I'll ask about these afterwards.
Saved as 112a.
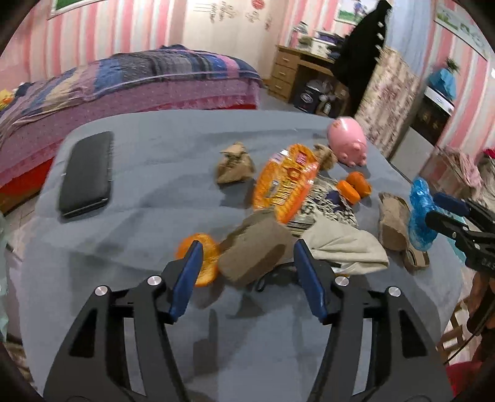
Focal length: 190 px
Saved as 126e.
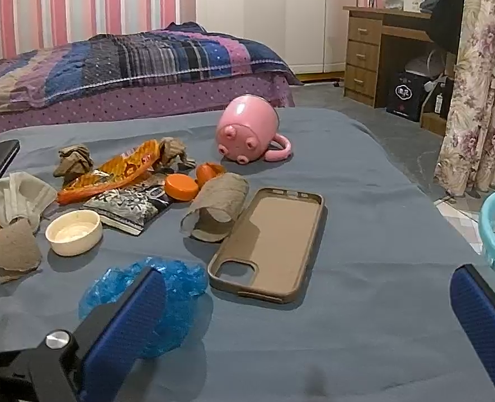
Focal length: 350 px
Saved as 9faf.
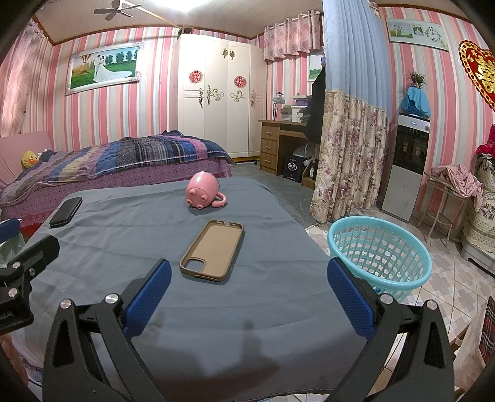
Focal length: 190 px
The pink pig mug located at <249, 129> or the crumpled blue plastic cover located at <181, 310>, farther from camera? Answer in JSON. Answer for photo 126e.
{"result": "pink pig mug"}
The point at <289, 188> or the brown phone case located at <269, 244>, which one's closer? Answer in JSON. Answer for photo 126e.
{"result": "brown phone case located at <269, 244>"}
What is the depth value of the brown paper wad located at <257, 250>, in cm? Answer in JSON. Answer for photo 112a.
{"result_cm": 13.5}
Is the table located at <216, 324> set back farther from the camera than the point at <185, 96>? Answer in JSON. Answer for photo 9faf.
{"result": false}
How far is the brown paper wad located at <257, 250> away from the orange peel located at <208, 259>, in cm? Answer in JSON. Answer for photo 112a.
{"result_cm": 4.0}
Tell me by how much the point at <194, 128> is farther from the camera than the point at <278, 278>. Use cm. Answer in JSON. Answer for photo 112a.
{"result_cm": 13.6}
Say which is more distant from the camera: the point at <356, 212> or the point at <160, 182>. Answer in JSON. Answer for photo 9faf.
{"result": "point at <356, 212>"}
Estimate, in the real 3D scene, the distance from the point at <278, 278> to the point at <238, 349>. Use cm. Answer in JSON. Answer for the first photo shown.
{"result_cm": 7.3}
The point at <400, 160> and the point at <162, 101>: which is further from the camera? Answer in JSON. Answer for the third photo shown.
{"result": "point at <162, 101>"}
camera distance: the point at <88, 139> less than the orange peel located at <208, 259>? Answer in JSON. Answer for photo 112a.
{"result": false}
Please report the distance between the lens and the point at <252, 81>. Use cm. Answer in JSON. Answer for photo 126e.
{"result_cm": 135.0}
